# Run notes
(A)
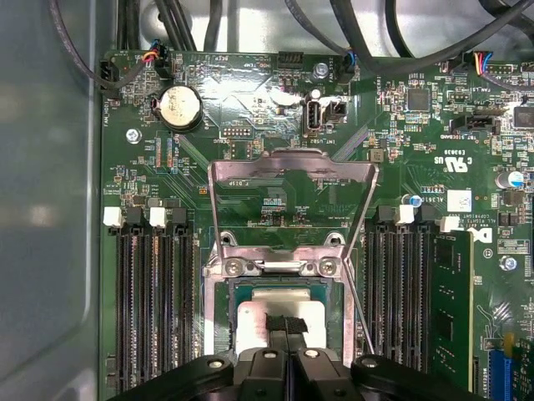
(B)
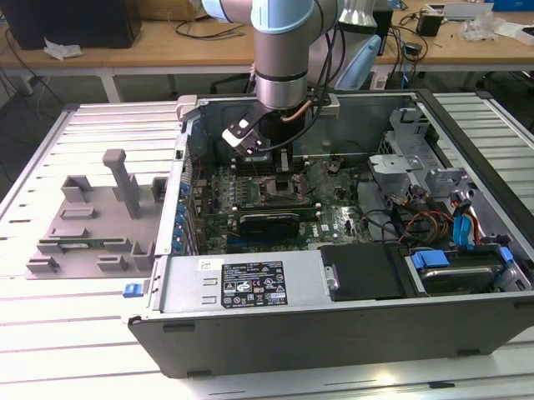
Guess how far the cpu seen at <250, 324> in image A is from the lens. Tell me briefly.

Depth: 15.7 cm.

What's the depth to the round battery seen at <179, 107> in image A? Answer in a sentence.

It's about 16.2 cm away.

